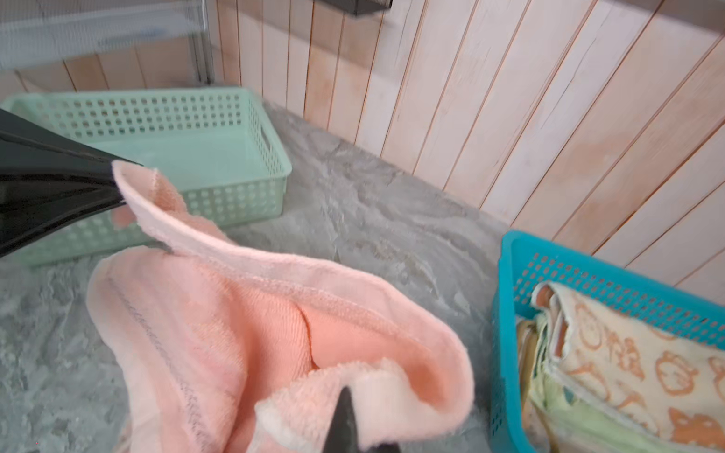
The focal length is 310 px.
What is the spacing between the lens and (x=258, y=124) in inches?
21.46

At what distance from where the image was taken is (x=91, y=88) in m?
0.594

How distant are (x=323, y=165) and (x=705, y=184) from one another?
57.7 cm

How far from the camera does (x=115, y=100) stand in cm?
49.4

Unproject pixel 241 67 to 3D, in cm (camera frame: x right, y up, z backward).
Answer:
(-28.2, 34.7, -72.2)

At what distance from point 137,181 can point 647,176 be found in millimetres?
618

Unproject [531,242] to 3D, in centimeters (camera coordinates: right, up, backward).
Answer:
(21.7, -2.0, -40.7)

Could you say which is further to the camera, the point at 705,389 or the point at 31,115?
the point at 31,115

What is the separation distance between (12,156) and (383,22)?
1.773 feet

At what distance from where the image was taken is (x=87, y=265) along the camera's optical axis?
381 mm

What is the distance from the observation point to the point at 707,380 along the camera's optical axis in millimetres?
360

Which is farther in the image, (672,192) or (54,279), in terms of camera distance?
(672,192)

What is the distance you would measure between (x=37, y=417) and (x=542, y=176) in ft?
2.271

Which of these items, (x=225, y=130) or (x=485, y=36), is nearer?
(x=485, y=36)

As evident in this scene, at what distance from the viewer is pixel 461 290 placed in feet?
1.528

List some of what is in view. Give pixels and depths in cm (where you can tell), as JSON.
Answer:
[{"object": "orange bunny towel", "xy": [687, 376], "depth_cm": 36.6}, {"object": "pink towel", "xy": [232, 338]}]

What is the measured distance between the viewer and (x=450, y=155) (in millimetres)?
594

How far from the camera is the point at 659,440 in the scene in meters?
0.325
